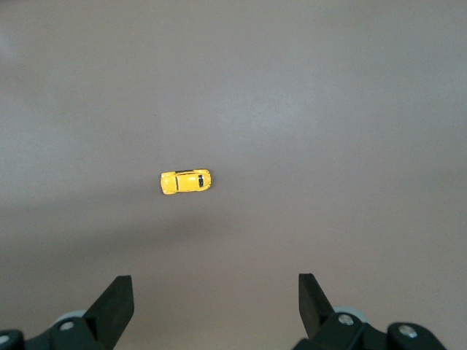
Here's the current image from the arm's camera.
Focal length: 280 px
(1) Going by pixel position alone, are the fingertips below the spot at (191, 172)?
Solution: Yes.
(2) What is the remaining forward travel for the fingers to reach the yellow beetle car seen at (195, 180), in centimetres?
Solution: 41.3 cm.
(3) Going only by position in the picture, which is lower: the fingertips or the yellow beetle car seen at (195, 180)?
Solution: The fingertips.
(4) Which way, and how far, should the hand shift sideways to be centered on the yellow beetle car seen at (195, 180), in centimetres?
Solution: Left 6.6 cm.
